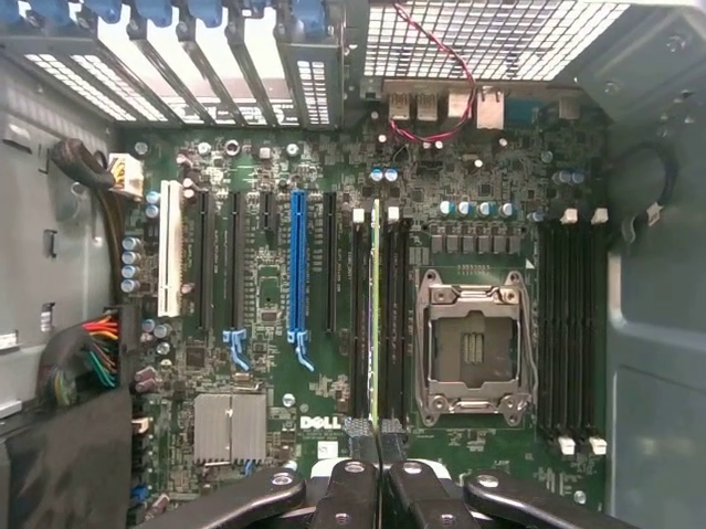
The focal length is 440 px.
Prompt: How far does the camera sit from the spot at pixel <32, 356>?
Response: Approximately 21.5 centimetres.

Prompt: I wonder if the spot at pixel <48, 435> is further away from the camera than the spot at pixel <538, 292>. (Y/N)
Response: N

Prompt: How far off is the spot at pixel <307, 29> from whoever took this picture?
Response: Around 18.2 centimetres.

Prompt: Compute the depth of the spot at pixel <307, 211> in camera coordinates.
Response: 29.2 centimetres from the camera.

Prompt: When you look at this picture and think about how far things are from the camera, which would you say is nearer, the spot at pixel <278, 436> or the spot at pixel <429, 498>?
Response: the spot at pixel <429, 498>

